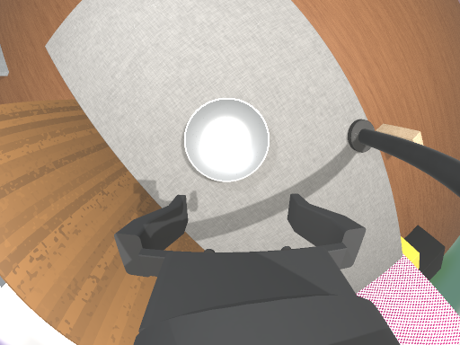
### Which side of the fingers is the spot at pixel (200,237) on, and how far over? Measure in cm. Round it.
left 8

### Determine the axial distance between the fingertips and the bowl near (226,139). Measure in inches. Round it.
13

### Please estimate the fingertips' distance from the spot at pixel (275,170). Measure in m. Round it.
0.36

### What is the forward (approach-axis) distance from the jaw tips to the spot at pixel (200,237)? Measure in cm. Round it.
34

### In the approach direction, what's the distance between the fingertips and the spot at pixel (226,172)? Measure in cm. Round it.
31

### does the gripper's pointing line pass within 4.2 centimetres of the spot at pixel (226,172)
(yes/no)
no

